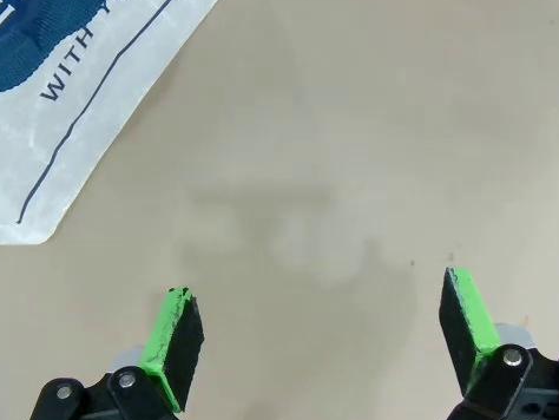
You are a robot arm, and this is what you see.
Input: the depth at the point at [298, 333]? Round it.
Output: 25 centimeters
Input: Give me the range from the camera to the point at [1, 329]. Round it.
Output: 25 centimeters
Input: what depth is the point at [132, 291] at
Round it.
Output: 25 centimeters
